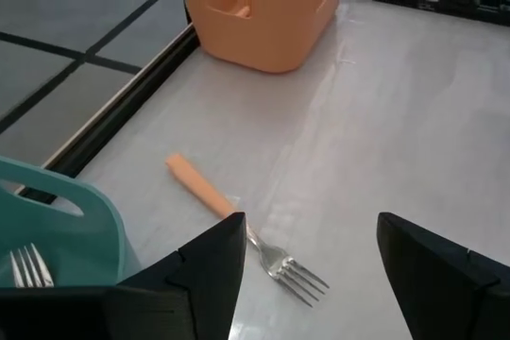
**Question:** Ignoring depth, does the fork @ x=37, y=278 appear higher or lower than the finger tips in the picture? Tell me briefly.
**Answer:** The fork @ x=37, y=278 is lower in the picture.

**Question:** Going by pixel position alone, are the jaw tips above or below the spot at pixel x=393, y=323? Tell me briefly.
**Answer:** In the image, the jaw tips are above the spot at pixel x=393, y=323.

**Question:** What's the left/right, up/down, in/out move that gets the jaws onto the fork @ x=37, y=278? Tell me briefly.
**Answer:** I'd say 21.8 cm left, 11.4 cm down and 11.1 cm forward.

